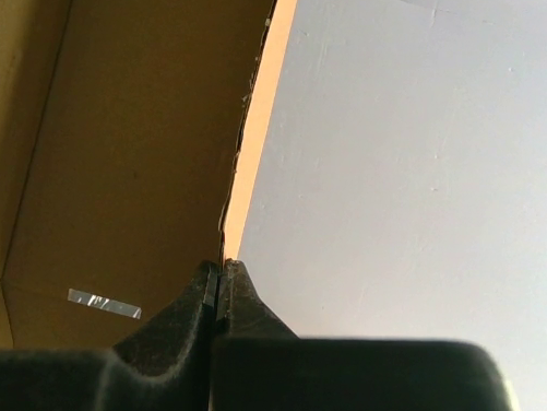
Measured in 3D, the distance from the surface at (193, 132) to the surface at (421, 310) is 0.531 m.
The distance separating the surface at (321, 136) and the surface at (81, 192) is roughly 0.441 m.
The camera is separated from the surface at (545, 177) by 0.600 m.
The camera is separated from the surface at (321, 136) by 0.593 m.
